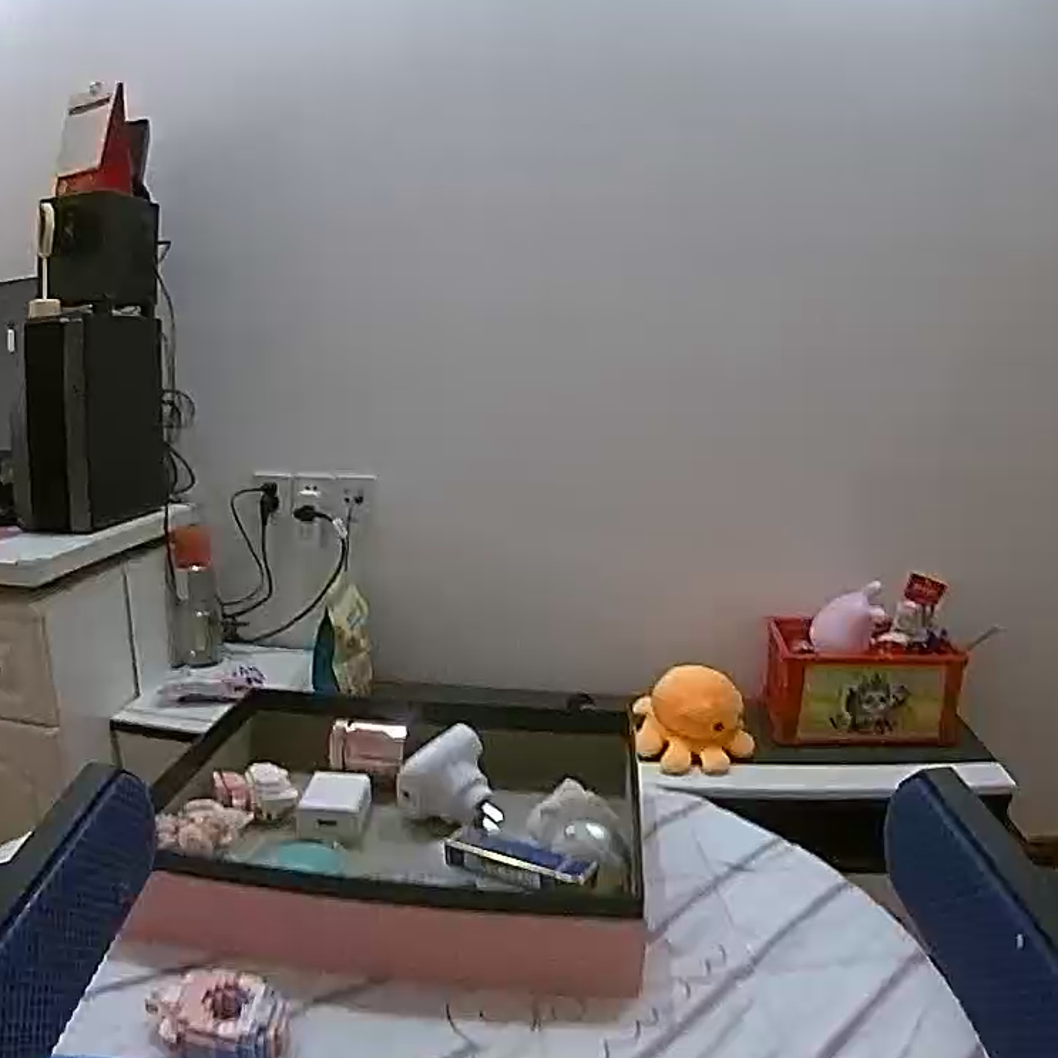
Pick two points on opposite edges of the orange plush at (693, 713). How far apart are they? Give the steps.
Real size ≈ 14.9 cm
Edges: (693, 665), (693, 761)
Size in pixels = 761 - 665 = 96 px
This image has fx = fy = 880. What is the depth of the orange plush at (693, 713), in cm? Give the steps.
Distance = focal length · real size / size in pixels = 880 · 14.9 / 96 = 136.6 cm
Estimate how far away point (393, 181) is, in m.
1.508
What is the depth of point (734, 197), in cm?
144.4
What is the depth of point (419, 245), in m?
1.521
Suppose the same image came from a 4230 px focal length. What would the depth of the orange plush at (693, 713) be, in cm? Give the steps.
Distance = focal length · real size / size in pixels = 4230 · 14.9 / 96 = 656.5 cm
